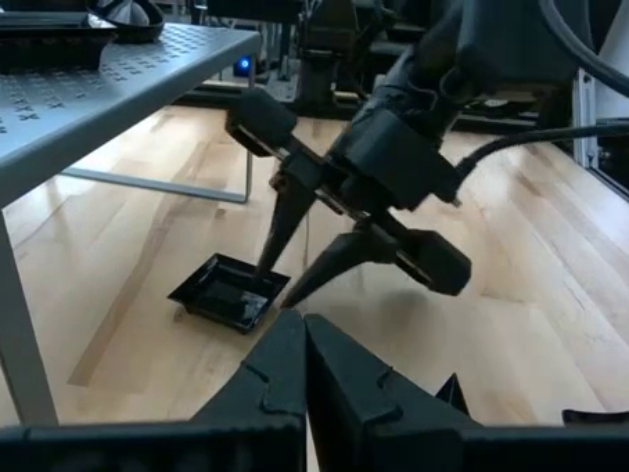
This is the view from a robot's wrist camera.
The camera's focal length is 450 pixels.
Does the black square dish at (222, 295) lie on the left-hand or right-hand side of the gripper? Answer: left
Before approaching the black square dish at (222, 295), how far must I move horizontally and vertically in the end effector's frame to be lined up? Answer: 4.5 cm to the left, then 9.2 cm down
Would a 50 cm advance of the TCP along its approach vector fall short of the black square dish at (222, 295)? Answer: no
